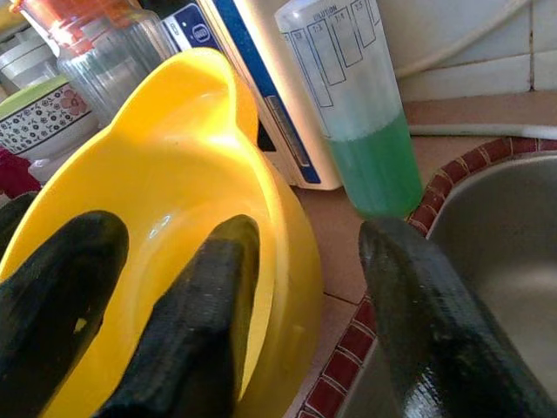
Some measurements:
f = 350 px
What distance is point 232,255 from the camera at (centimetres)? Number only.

7.5

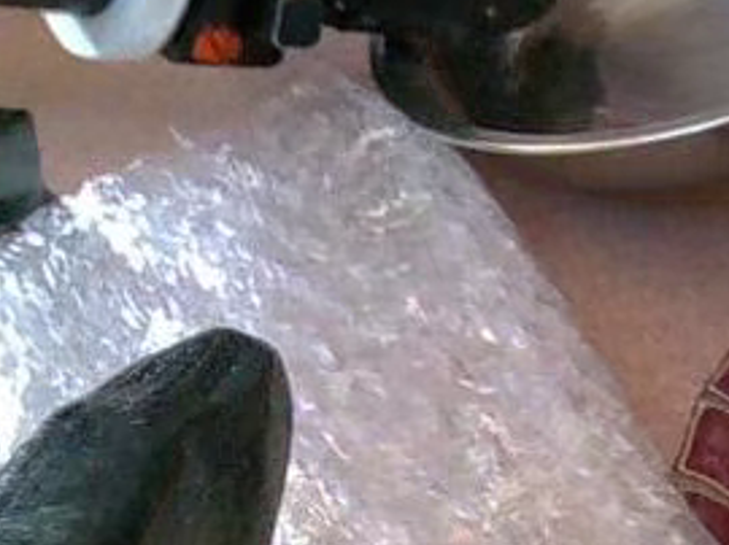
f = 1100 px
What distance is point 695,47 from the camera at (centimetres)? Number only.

27.5

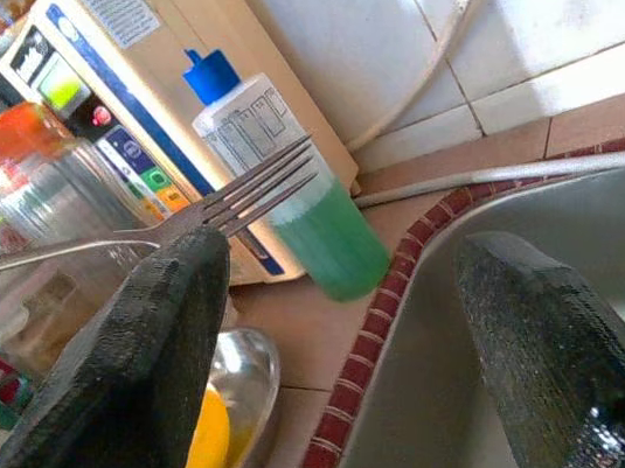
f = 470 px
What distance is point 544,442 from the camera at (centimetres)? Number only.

7.1

